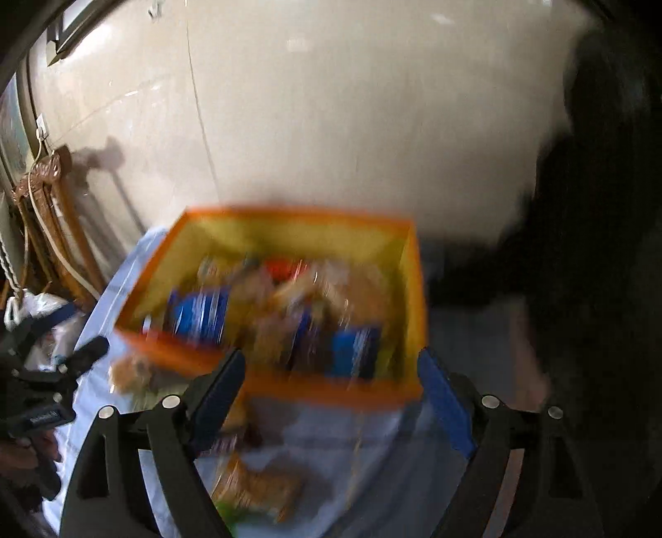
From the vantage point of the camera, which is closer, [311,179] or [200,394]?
[200,394]

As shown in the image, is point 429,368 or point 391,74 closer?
point 429,368

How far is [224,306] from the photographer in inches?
10.00

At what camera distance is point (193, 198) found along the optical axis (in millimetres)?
421

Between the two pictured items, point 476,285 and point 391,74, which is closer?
point 391,74

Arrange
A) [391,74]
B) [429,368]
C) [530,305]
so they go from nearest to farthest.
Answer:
[429,368]
[391,74]
[530,305]

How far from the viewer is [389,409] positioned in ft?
0.924

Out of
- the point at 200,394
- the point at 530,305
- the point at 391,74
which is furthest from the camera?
the point at 530,305

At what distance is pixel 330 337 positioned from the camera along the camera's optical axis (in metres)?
0.273

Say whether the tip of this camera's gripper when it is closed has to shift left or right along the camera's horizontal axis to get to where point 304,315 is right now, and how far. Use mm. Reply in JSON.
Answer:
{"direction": "left", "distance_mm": 33}

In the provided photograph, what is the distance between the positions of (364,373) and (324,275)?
0.126m

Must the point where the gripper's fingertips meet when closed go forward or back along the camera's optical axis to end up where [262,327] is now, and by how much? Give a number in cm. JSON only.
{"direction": "forward", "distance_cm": 15.2}

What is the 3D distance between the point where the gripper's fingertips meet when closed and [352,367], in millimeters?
142

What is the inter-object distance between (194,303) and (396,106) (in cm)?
33.5

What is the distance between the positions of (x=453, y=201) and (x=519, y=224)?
12.0 cm

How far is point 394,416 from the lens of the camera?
275 millimetres

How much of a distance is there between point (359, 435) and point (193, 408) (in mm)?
253

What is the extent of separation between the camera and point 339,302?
293 mm

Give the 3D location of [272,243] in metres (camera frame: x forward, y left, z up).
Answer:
(0.383, 0.094, 0.059)

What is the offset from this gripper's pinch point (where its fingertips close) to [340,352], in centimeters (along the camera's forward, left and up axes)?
(13.5, -0.7, -3.9)

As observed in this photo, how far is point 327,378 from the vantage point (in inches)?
10.11

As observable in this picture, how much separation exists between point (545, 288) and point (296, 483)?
428mm

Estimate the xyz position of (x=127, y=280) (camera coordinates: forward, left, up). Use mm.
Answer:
(398, 420, 3)

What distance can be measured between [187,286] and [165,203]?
0.240 m

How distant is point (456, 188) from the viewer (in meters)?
0.324

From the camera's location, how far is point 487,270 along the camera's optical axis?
0.310 metres

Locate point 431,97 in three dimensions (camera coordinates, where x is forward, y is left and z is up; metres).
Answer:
(0.233, -0.120, 0.224)
